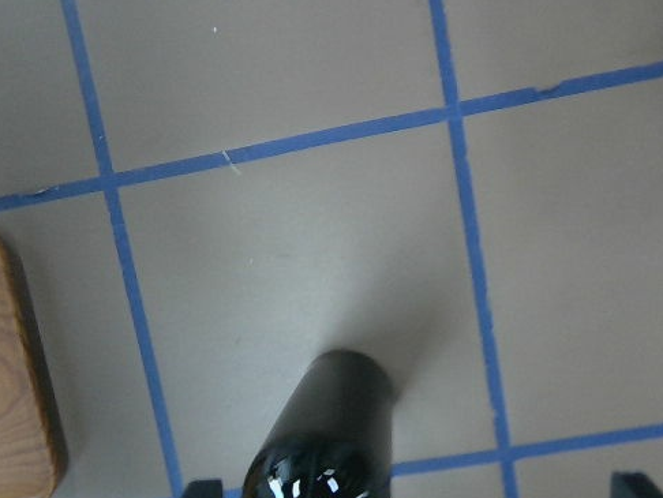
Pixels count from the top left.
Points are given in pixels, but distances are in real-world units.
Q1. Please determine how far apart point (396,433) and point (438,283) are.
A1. 4.4 in

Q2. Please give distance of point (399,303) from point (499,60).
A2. 6.8 in

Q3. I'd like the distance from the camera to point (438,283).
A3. 16.9 in

